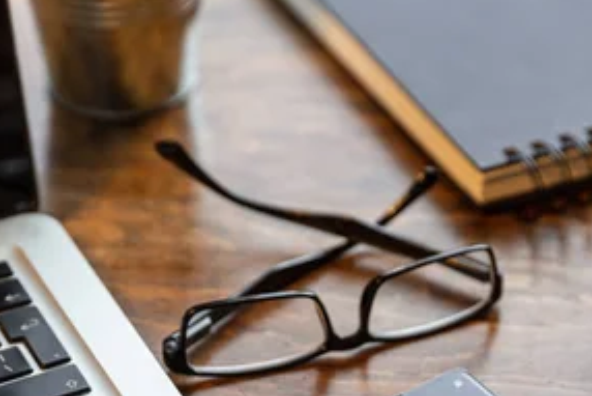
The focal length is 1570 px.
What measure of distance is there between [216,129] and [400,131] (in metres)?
0.13

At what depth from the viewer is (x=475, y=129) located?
3.34 ft

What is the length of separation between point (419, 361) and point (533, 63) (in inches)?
10.7

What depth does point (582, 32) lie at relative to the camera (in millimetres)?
1108

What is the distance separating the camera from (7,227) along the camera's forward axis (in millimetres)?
950

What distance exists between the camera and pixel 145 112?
3.62ft

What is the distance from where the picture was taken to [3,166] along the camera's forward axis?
938mm

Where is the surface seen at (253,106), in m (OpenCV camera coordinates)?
(-0.03, -0.06, 1.12)

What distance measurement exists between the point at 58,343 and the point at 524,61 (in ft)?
1.32

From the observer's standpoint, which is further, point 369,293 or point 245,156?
point 245,156

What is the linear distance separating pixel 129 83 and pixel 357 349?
0.92 ft

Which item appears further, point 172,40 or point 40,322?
point 172,40

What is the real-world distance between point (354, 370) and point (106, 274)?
17 cm

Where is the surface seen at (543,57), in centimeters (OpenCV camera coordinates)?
(17, -10, 108)

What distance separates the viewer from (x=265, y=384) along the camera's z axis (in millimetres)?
888

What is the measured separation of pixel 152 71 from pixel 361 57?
149mm

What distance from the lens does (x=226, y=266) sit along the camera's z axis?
3.20 feet

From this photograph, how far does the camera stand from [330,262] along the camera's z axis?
983 millimetres

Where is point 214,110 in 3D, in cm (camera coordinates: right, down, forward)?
(-6, -6, 111)

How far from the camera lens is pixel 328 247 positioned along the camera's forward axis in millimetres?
987
